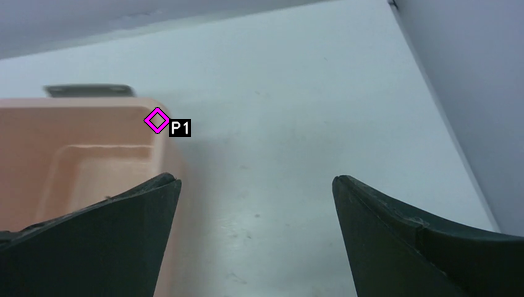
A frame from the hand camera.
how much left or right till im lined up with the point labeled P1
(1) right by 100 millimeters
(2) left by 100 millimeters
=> 2
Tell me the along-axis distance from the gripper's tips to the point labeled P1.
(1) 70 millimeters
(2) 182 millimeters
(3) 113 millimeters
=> 3
